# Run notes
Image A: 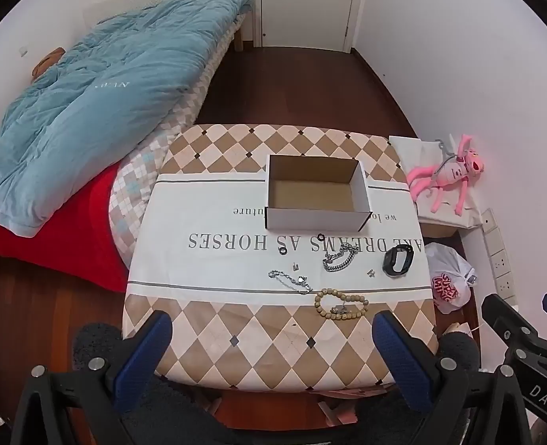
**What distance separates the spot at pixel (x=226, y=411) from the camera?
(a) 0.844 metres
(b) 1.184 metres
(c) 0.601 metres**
(c)

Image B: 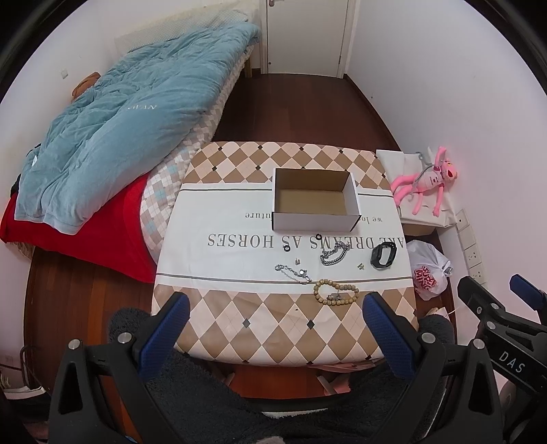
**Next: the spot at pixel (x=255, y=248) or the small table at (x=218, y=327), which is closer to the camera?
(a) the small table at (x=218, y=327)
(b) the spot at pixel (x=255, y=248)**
(a)

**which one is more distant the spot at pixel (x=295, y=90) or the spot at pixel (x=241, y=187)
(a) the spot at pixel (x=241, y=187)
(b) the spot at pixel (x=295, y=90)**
(b)

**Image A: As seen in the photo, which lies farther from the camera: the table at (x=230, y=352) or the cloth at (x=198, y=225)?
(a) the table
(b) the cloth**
(b)

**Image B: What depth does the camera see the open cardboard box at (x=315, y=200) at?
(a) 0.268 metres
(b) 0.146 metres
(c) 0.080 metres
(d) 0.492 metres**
(d)

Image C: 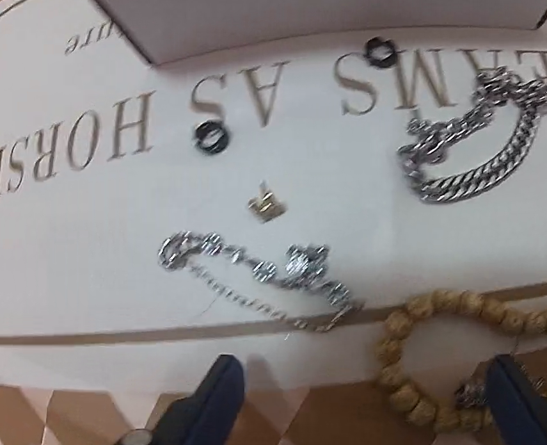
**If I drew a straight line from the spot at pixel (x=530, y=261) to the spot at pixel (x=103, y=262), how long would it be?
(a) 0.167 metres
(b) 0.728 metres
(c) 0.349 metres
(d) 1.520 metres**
(a)

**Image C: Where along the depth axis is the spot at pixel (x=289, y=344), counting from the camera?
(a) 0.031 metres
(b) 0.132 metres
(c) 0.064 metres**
(b)

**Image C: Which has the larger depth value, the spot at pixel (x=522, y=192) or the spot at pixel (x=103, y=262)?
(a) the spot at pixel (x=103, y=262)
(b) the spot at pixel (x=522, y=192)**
(a)

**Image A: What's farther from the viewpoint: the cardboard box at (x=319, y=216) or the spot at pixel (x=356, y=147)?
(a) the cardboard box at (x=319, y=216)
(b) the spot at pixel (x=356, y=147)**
(b)

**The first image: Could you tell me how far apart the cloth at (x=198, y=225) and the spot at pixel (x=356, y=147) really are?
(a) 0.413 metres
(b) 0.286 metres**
(a)

